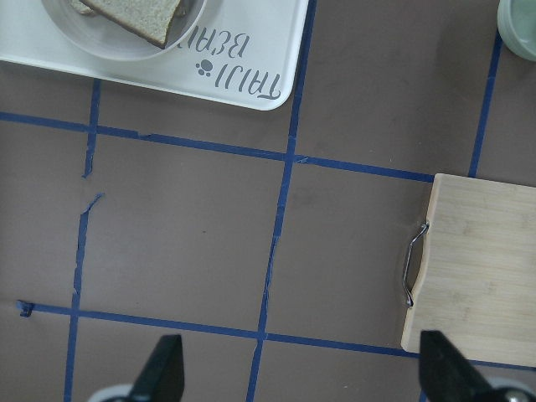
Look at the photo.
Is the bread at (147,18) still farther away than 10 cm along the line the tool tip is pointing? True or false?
True

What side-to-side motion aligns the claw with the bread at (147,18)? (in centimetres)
Left 14.5 cm

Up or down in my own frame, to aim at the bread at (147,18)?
Up

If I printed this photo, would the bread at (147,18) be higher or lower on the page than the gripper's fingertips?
Higher

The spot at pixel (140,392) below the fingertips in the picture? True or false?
True

